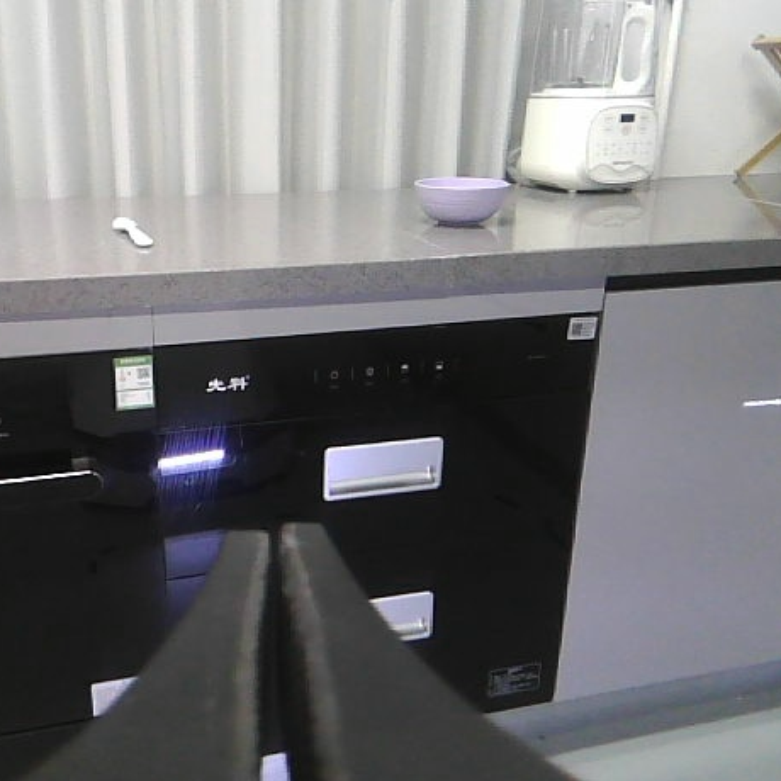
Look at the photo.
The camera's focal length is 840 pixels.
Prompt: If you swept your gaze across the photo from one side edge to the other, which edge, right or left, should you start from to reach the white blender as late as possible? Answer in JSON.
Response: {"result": "left"}

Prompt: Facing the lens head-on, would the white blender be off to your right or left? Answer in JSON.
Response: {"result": "left"}

